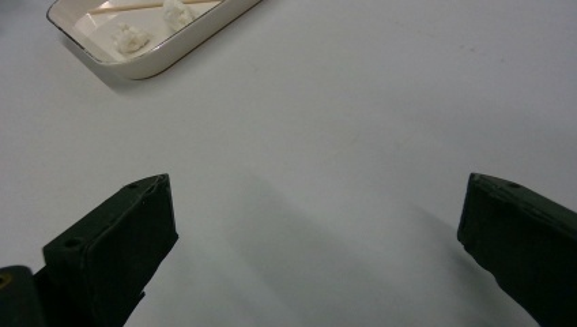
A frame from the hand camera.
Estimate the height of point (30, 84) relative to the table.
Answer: 0 millimeters
